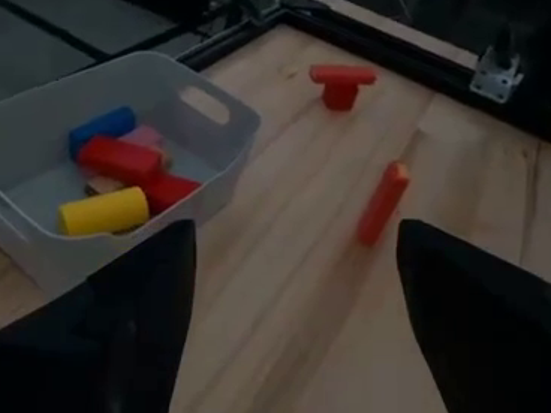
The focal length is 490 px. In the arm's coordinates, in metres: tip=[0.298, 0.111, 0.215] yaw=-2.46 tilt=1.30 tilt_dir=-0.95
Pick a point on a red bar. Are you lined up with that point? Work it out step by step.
Red bar: at (384, 201)
Where the gripper would land if it went straight down: below the image
Offset right in the image ≈ 0.129 m
Offset up in the image ≈ 0.222 m
Image right, in the arm's axes = (cos(yaw), sin(yaw)) = (cos(-2.46), sin(-2.46)) = (-0.777, -0.630)
Image up, in the arm's axes = (-sin(yaw), cos(yaw)) = (0.630, -0.777)
Move = offset right · image right + offset up · image up = 0.129 · (-0.777, -0.630) + 0.222 · (0.630, -0.777) = (0.040, -0.254) m
Goal = tip + move = (0.298, 0.111) + (0.040, -0.254) = (0.338, -0.143) m
Length of the move = √(0.040² + (-0.254)²) = 0.257 m
Lined up (within 0.02 m)? 0.257 ≥ 0.02, so no
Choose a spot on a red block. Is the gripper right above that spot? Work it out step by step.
Red block: at (128, 162)
Where the gripper would land if it went straight down: below the image
Offset right in the image ≈ -0.079 m
Offset up in the image ≈ 0.235 m
Image right, in the arm's axes = (cos(yaw), sin(yaw)) = (cos(-2.46), sin(-2.46)) = (-0.777, -0.630)
Image up, in the arm's axes = (-sin(yaw), cos(yaw)) = (0.630, -0.777)
Move = offset right · image right + offset up · image up = -0.079 · (-0.777, -0.630) + 0.235 · (0.630, -0.777) = (0.209, -0.133) m
Goal = tip + move = (0.298, 0.111) + (0.209, -0.133) = (0.507, -0.022) m
Length of the move = √(0.209² + (-0.133)²) = 0.248 m
Lined up (within 0.02 m)? 0.248 ≥ 0.02, so no
